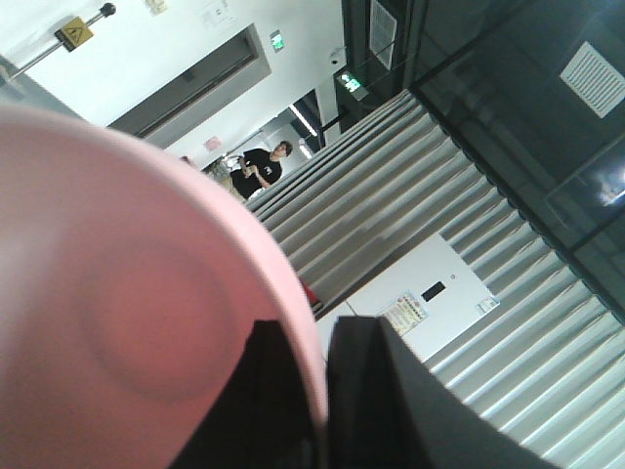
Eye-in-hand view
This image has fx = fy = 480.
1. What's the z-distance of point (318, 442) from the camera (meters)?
Approx. 0.09 meters.
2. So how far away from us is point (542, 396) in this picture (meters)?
Approx. 2.08 meters.
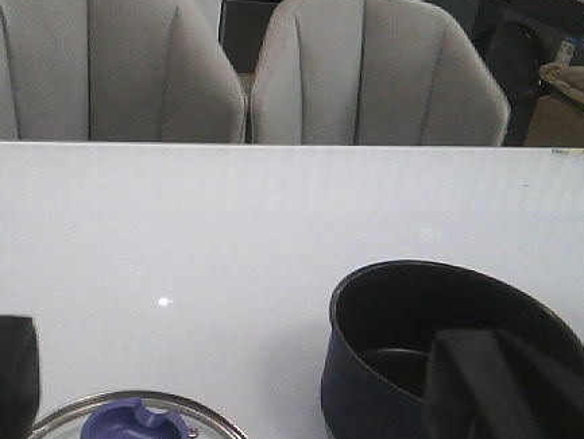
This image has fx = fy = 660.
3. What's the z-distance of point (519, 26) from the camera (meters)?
Approx. 2.10 meters.
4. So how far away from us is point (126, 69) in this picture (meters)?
Approx. 1.07 meters.
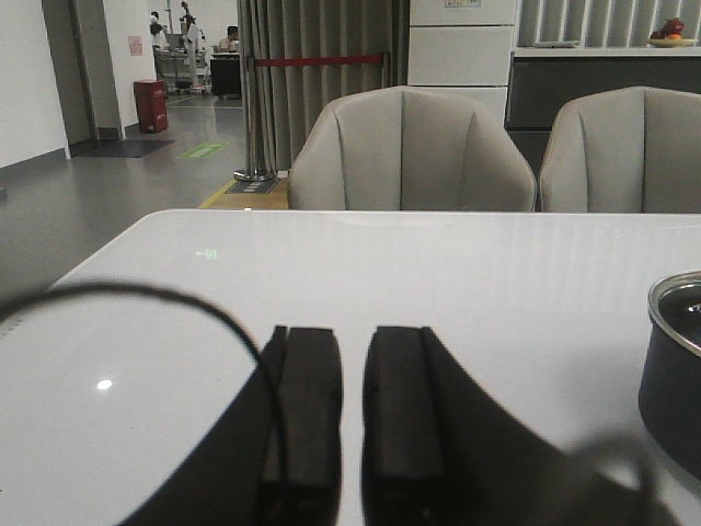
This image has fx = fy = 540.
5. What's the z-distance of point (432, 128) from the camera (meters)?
Approx. 1.09 meters.
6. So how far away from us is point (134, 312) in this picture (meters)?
Approx. 0.56 meters.
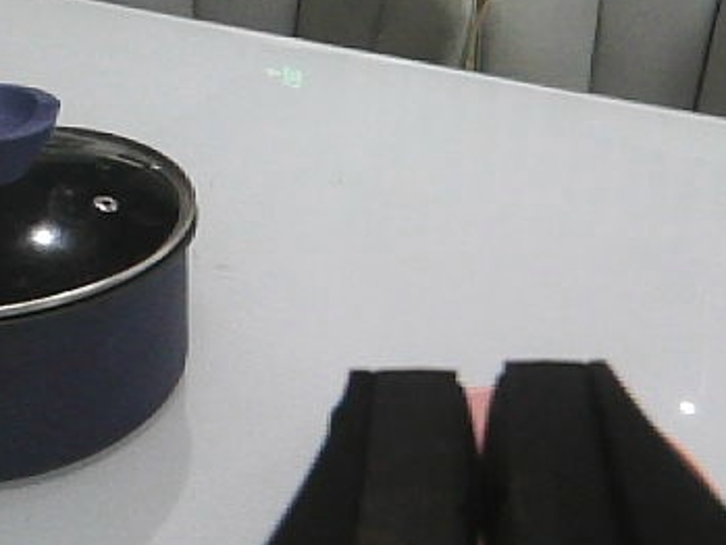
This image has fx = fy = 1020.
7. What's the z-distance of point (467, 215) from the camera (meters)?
Approx. 0.68 meters.
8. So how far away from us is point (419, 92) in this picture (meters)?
Approx. 0.86 meters.
